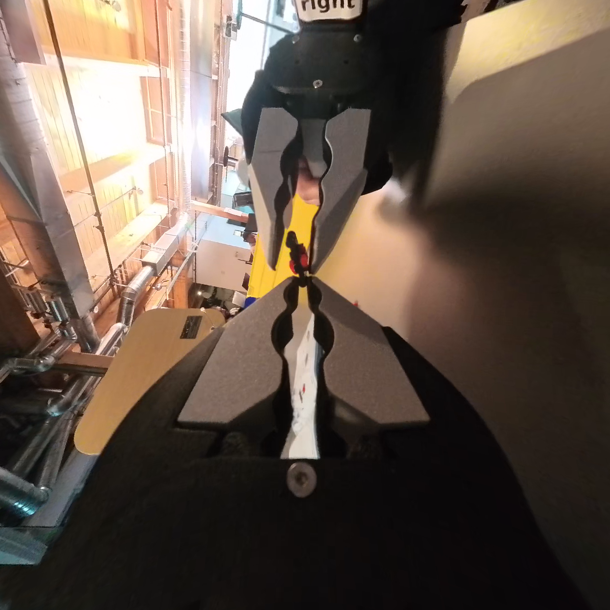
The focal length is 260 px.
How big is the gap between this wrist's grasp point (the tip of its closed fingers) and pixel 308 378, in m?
0.169

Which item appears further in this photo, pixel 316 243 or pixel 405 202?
pixel 405 202

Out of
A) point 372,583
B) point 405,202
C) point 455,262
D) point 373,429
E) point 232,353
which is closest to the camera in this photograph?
point 372,583

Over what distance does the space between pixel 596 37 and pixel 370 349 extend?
0.393 feet

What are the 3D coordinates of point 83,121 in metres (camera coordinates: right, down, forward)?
(-2.912, -2.407, 3.363)

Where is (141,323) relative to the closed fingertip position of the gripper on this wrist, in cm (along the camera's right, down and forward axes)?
(-42.0, 6.4, 50.6)

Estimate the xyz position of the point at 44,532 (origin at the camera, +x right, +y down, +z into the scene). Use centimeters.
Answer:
(-259.5, 226.6, 255.1)

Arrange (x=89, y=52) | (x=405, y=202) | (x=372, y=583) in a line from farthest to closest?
(x=89, y=52)
(x=405, y=202)
(x=372, y=583)

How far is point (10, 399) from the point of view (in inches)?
100.93

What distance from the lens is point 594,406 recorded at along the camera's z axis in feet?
0.208

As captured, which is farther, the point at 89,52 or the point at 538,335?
the point at 89,52

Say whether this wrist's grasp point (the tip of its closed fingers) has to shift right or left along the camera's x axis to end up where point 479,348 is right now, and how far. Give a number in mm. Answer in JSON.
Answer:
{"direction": "right", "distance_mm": 66}

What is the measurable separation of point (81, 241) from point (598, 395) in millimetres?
4782

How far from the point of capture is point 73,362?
276.7cm

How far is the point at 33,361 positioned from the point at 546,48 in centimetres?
358.3

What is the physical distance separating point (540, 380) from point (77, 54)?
4692 millimetres

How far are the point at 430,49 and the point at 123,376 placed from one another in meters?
0.716

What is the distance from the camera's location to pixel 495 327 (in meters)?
0.093

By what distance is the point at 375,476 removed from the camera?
5.1 centimetres

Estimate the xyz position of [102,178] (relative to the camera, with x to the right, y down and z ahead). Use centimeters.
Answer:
(-280.6, -176.1, 355.2)

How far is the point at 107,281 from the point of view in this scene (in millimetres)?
4045

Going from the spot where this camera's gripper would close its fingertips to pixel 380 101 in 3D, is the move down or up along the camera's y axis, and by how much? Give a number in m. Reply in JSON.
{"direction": "up", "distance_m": 0.106}

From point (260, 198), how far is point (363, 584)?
0.509ft

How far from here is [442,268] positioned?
0.126 metres

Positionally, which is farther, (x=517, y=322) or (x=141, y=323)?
(x=141, y=323)

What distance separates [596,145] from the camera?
0.074 m

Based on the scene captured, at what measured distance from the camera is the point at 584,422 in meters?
0.065
